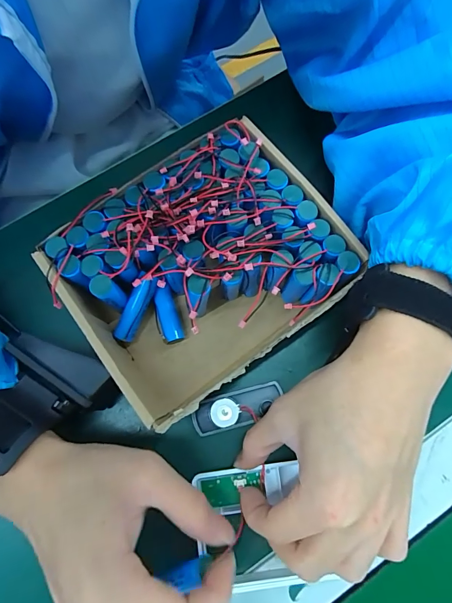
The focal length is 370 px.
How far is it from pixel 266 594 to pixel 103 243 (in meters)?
0.24

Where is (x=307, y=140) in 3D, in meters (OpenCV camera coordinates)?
(0.068, -0.135, 0.308)

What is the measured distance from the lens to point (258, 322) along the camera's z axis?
265 mm

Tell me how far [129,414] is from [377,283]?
7.11 inches

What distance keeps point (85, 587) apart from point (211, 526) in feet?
0.21

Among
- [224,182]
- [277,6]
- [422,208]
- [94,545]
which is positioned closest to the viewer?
[94,545]

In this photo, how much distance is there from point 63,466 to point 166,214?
15.0cm

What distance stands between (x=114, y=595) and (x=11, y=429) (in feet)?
0.31

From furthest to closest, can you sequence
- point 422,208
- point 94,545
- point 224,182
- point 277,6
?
point 277,6, point 224,182, point 422,208, point 94,545

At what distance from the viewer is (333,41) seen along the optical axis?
0.27 metres

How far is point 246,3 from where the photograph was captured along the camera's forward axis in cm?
27.9

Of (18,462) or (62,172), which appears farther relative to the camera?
(62,172)

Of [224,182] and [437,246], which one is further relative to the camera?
[224,182]

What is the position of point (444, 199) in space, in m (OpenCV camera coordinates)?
(0.105, -0.049, 0.177)

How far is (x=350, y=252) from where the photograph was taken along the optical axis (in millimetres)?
225

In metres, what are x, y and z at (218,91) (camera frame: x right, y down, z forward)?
(-0.009, -0.262, 0.459)

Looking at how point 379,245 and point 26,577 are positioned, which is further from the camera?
point 26,577

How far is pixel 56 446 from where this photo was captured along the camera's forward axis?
0.20m

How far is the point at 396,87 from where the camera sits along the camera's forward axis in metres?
0.24

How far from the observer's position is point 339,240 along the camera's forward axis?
8.98 inches

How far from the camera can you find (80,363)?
23.2 centimetres

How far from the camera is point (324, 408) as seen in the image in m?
0.18

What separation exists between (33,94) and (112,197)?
12.0cm
